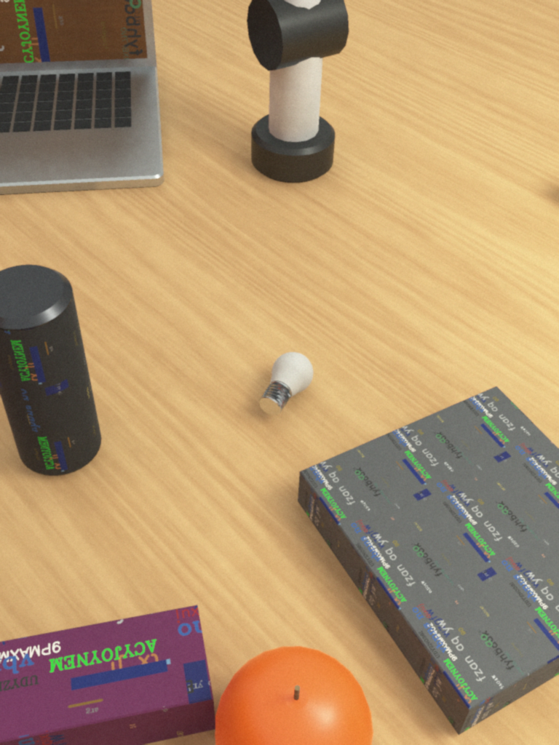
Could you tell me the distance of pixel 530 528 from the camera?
48.5cm

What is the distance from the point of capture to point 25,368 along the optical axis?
0.468 m

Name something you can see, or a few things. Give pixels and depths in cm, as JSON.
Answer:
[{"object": "bulb", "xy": [286, 381], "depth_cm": 57.4}]

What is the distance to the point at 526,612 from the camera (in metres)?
0.448

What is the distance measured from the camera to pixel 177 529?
1.697 ft

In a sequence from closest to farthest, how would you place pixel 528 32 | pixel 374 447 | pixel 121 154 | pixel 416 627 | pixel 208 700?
1. pixel 208 700
2. pixel 416 627
3. pixel 374 447
4. pixel 121 154
5. pixel 528 32

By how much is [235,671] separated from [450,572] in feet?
0.417

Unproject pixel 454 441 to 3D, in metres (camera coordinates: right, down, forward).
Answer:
(0.108, 0.043, 0.528)

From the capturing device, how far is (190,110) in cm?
86.6

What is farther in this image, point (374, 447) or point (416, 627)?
point (374, 447)

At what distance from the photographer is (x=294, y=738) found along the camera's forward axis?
367mm

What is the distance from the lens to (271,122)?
0.763m

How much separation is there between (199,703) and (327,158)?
1.689 feet

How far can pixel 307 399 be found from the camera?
59.4 centimetres

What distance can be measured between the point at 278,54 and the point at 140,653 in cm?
48.4

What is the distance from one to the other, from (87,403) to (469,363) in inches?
10.87

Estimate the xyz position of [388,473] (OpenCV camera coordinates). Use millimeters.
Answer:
(65, 61, 510)

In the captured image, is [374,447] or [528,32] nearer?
[374,447]
